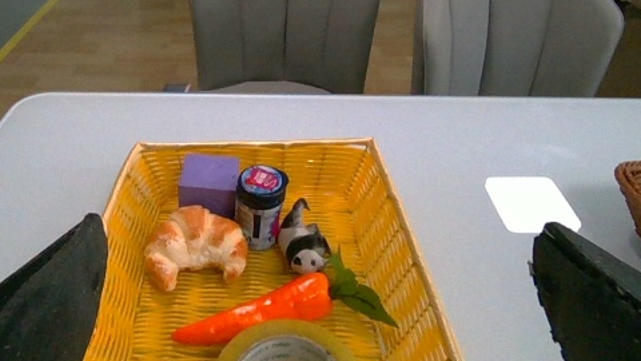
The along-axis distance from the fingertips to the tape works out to 7.5 in.
